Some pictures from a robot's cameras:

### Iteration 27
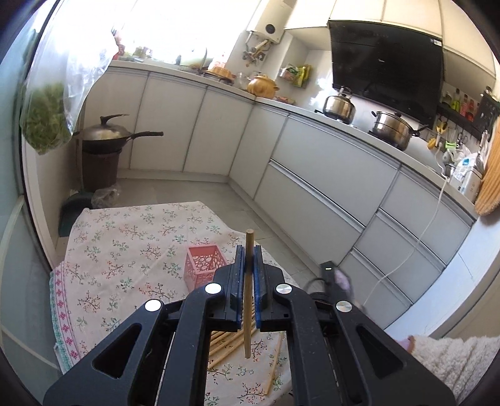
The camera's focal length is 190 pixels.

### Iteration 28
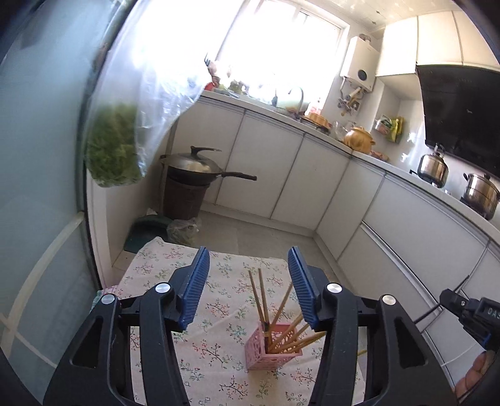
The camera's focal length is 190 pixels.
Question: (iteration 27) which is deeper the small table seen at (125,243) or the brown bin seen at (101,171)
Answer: brown bin

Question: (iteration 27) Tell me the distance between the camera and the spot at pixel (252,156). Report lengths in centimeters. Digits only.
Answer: 135.3

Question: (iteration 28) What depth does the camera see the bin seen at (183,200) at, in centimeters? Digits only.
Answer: 95.6

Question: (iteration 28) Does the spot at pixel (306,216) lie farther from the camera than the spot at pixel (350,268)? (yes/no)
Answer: Yes

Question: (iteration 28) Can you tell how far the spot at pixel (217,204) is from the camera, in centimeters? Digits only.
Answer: 129.8

